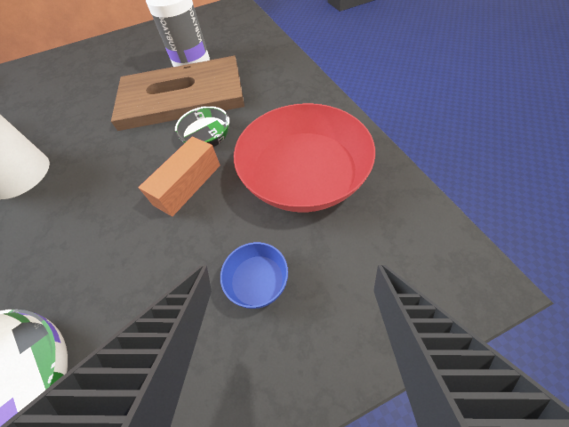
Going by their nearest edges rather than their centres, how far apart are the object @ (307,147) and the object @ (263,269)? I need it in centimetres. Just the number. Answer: 3.7
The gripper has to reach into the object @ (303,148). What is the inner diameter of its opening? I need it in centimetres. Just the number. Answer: 14.1
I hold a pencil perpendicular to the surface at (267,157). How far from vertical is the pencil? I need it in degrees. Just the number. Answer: 0
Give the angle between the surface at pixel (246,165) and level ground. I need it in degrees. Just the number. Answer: 61
